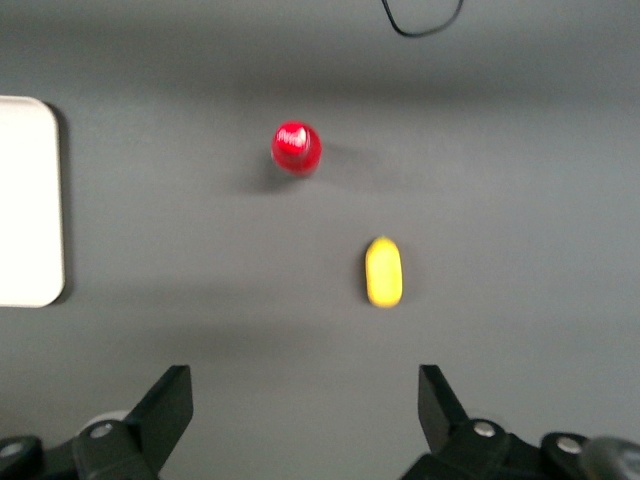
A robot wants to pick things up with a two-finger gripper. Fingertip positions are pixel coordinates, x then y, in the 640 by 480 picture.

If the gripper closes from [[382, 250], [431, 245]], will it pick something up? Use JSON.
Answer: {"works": false, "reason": "finger_hits_object"}

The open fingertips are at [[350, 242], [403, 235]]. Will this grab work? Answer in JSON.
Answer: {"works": false, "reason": "slips"}

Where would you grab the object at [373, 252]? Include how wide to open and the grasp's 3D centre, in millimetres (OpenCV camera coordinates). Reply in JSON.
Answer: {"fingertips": [[357, 271], [406, 268]], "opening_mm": 62, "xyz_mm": [71, 37, 482]}

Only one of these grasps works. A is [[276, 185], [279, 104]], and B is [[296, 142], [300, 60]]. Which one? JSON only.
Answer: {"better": "A", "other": "finger_hits_object"}

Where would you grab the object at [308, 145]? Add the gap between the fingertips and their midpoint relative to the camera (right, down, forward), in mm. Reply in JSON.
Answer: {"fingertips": [[262, 156], [327, 142]], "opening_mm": 64, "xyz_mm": [-28, -87, 368]}

